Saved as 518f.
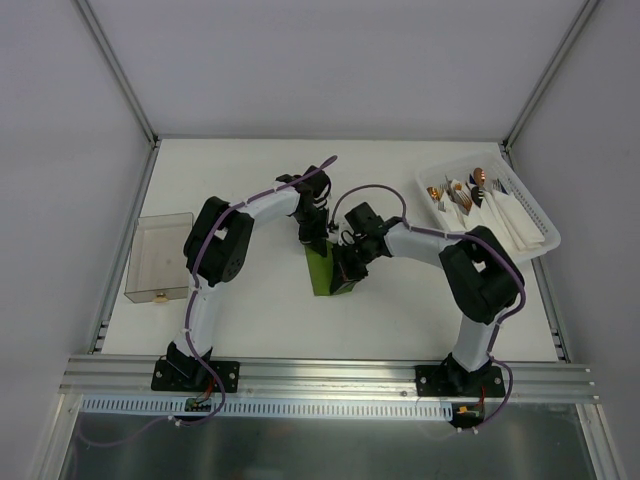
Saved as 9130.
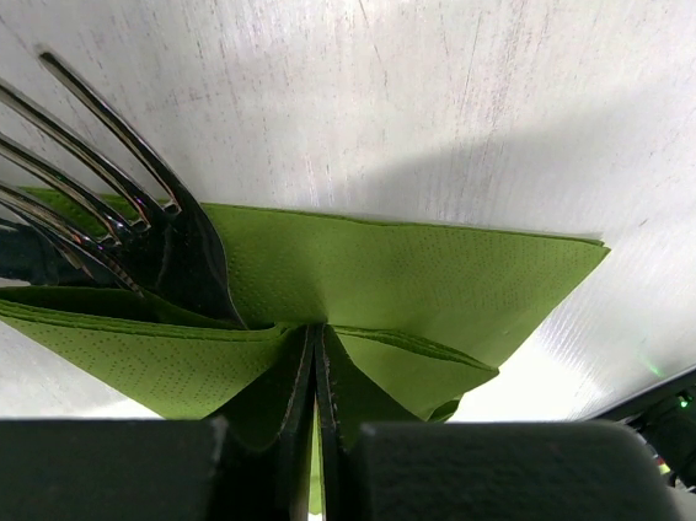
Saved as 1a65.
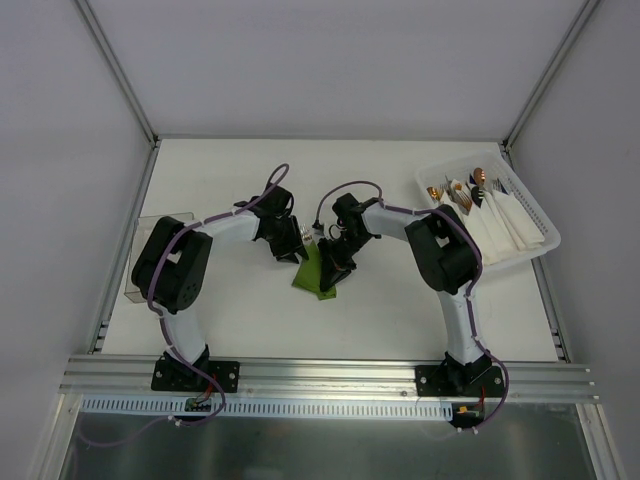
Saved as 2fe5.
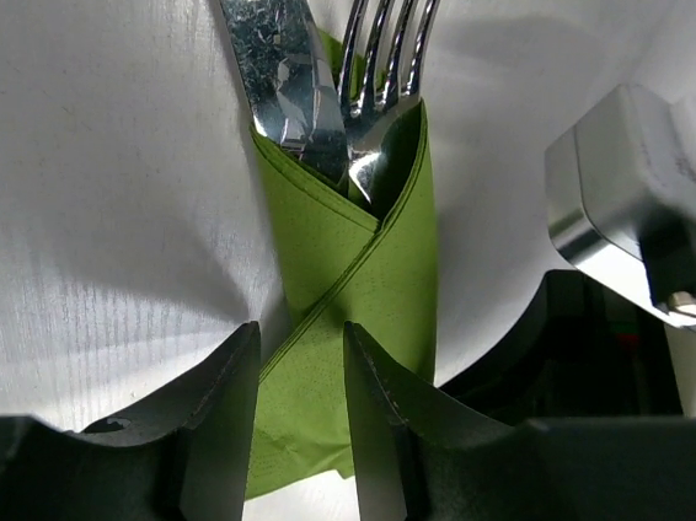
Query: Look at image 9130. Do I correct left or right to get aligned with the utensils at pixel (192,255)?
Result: left
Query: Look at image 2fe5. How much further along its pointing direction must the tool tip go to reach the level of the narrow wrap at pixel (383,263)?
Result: 14 mm
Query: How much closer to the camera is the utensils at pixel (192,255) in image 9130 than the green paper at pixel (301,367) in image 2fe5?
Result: 62 mm
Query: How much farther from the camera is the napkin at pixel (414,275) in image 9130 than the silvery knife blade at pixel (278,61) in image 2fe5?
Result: 35 mm
